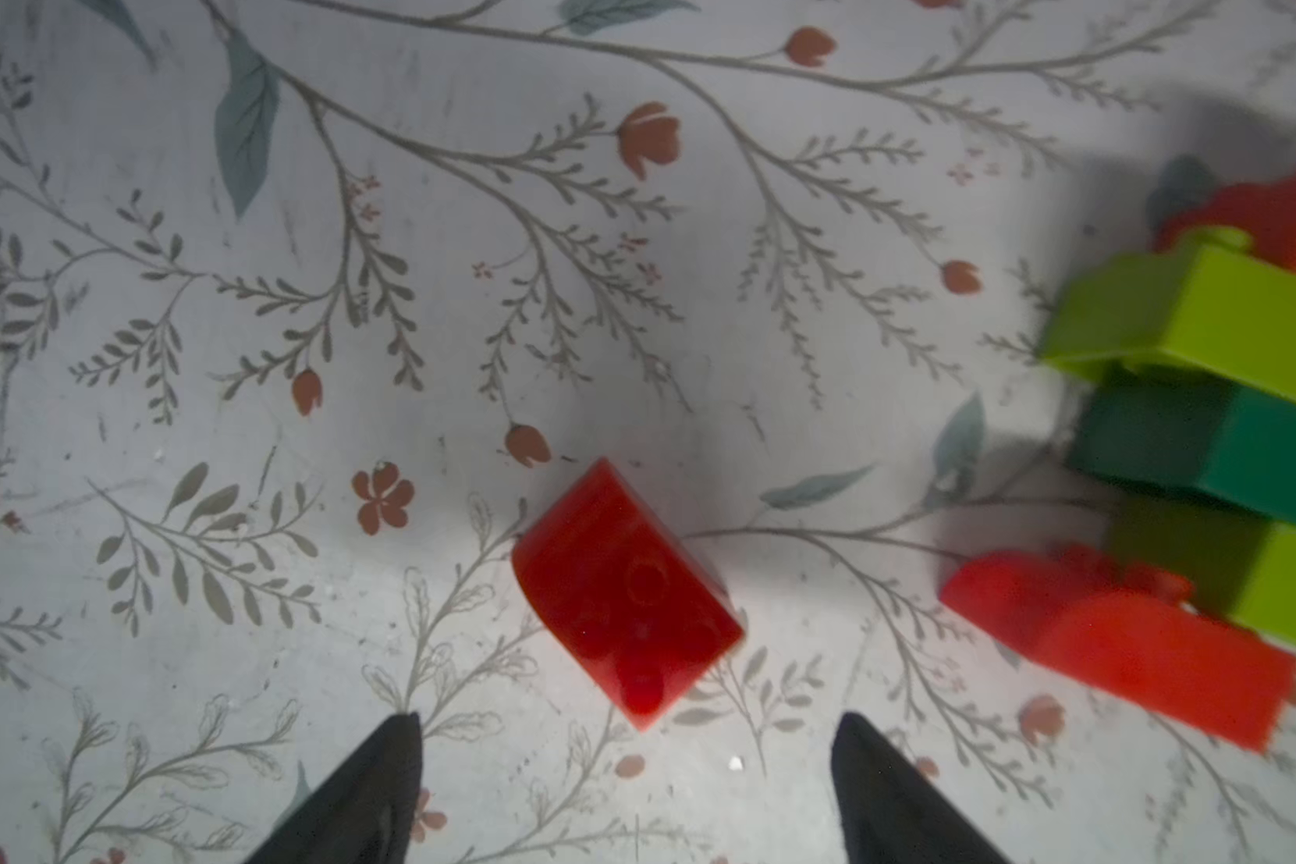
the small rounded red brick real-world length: 1.9 in.
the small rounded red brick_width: 1.3 in.
